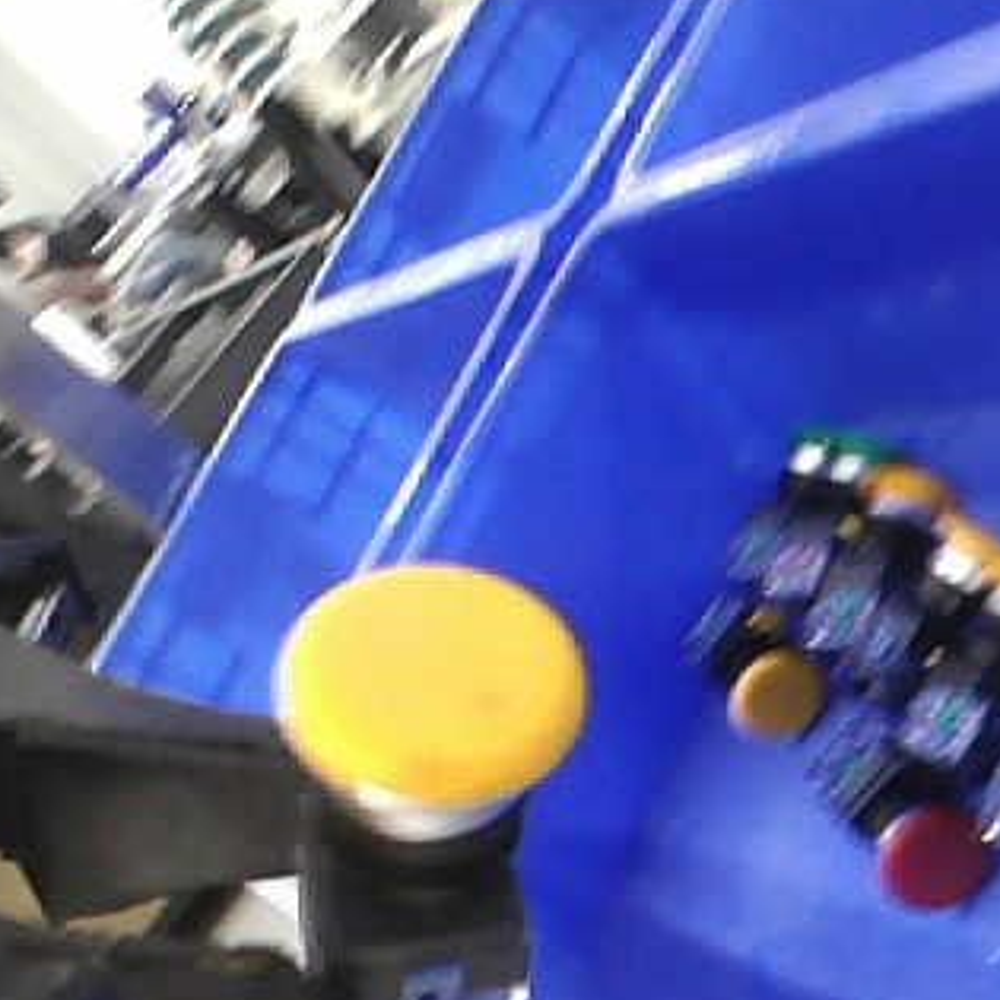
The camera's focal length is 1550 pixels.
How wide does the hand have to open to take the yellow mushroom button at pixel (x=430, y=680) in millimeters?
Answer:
39 millimetres
